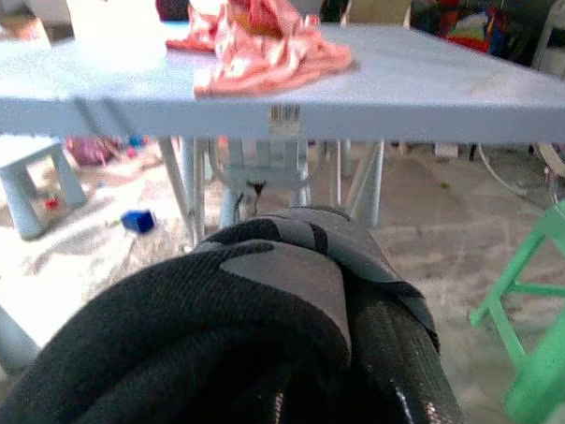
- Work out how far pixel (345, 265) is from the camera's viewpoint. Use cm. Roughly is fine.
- I'd say 7 cm.
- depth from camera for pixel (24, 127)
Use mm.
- Somewhere near 341 mm.
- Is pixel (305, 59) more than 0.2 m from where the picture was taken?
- yep
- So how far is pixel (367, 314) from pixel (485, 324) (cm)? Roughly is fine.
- Roughly 117 cm.
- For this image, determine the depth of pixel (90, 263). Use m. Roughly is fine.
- Roughly 1.22 m.
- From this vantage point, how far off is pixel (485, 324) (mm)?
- 1054 mm, roughly.
